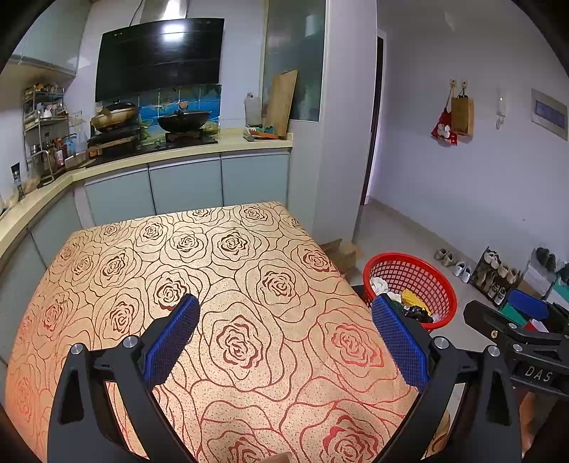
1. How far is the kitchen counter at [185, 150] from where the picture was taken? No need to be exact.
0.89 metres
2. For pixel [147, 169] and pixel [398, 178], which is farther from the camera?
pixel [398, 178]
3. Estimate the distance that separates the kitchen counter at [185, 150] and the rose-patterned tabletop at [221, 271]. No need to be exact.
0.78 metres
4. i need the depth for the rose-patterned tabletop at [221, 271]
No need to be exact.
0.36 metres
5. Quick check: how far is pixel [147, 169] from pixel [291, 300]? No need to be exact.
0.92 metres
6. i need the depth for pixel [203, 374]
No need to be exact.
0.20 metres
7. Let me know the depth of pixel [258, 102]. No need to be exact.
1.33 metres
